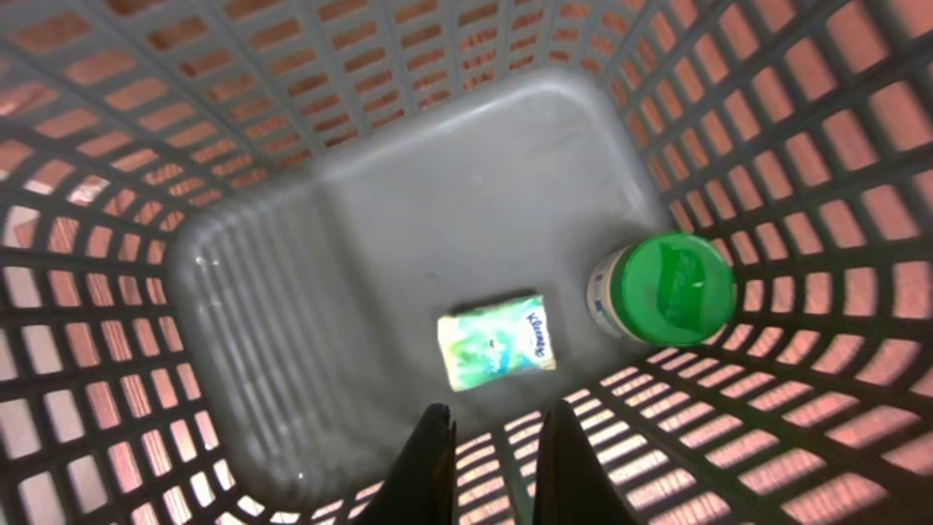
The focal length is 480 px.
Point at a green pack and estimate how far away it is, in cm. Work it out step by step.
Pixel: (493, 340)
Edge pixels: (442, 355), (547, 331)
Size in pixels = sqrt((547 - 442)**2 + (355 - 331)**2) = 108 px
True size ~ 7.4 cm
Depth = focal length * true size / size in pixels = 480 * 7.4 / 108 = 32.9 cm
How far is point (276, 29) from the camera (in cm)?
22.3
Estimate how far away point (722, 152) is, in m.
0.272
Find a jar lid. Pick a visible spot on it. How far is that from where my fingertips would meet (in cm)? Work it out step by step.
Where the fingertips would meet: at (463, 431), depth ~ 9.5 cm
Jar lid: at (672, 286), depth ~ 26.9 cm
Ahead = object depth - fingertip depth = 26.9 - 9.5 = 17.4 cm
Right of the fingertips ~ 11.7 cm
Down from the fingertips ~ -2.1 cm
Distance = sqrt(ahead**2 + right**2 + down**2) = sqrt(17.4**2 + 11.7**2 + (-2.1)**2) = 21.1 cm
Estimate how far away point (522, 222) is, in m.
0.357
